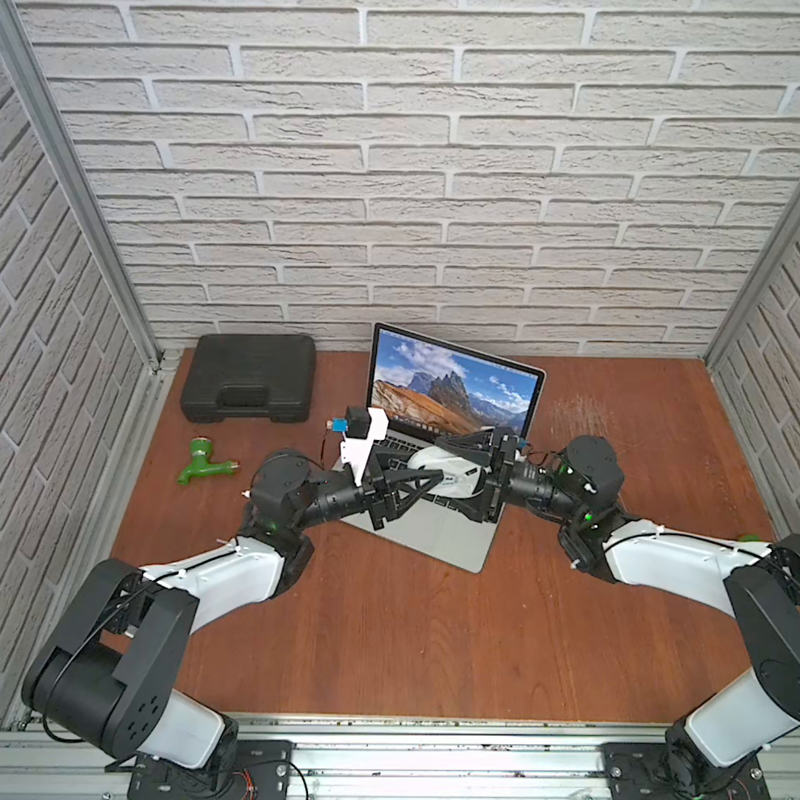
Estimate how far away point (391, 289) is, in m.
1.143
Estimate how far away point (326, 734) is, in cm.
80.9
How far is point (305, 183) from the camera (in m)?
0.975
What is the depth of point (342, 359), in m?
1.226
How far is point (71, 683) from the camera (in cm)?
44.5
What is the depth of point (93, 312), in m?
1.042
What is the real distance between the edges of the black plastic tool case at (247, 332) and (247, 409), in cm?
17.5
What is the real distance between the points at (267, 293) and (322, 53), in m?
0.451
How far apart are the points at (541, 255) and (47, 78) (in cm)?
82.8
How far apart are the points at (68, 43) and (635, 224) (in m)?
0.918
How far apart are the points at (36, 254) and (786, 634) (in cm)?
103.2
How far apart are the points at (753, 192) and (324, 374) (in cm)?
83.5
